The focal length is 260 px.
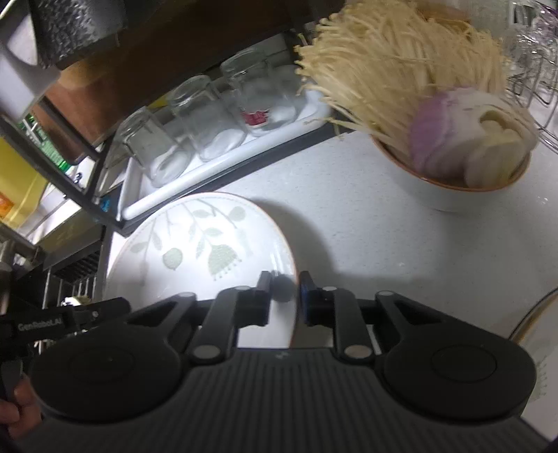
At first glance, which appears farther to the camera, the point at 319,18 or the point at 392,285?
the point at 319,18

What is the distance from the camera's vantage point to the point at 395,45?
13.9 centimetres

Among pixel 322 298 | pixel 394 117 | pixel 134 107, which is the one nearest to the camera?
pixel 322 298

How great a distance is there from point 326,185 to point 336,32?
133mm

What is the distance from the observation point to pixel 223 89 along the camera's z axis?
0.260 m

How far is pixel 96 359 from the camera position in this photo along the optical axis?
0.042 metres

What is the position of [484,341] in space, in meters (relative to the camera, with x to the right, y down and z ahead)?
(0.055, 0.035, 0.048)

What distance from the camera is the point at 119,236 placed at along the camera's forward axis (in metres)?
0.298

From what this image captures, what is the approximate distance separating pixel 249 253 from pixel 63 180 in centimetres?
22.4

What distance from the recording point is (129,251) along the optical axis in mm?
213

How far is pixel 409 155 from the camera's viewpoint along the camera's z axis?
0.122 metres

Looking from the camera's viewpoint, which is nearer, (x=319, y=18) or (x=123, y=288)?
(x=123, y=288)

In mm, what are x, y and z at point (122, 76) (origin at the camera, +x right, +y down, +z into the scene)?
(-181, -156, 220)

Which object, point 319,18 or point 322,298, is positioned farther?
point 319,18

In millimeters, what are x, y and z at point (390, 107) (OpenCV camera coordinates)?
(63, -63, 132)

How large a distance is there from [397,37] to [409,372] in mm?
197

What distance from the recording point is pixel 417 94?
0.126 m

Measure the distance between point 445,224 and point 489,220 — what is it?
0.043 m

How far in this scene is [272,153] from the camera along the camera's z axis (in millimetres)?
268

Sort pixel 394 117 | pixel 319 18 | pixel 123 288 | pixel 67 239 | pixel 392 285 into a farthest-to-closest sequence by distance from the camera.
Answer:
pixel 67 239
pixel 319 18
pixel 123 288
pixel 392 285
pixel 394 117

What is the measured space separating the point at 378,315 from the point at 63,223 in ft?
1.935

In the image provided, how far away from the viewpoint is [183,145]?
305 millimetres

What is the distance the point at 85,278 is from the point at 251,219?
1.339ft
